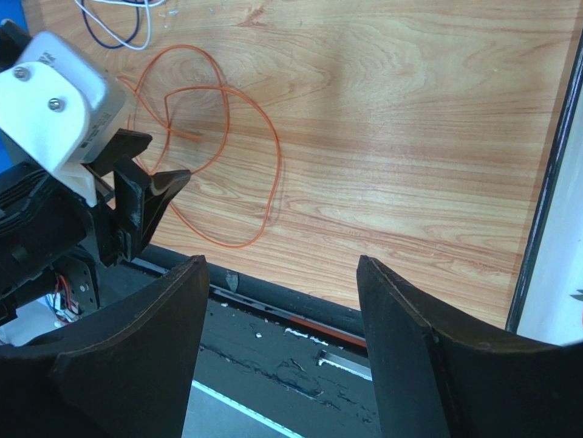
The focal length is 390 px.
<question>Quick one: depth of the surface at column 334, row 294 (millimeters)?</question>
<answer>Approximately 304 millimeters</answer>
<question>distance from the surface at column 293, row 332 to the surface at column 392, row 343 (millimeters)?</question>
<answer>Approximately 248 millimeters</answer>
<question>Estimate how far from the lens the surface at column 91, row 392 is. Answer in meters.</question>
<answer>Approximately 0.06 meters</answer>
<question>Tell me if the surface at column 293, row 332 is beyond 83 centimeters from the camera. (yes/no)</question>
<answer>No</answer>
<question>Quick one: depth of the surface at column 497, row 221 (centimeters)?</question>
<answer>Approximately 23 centimeters</answer>
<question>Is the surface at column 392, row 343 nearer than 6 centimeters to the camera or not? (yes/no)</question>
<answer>No</answer>
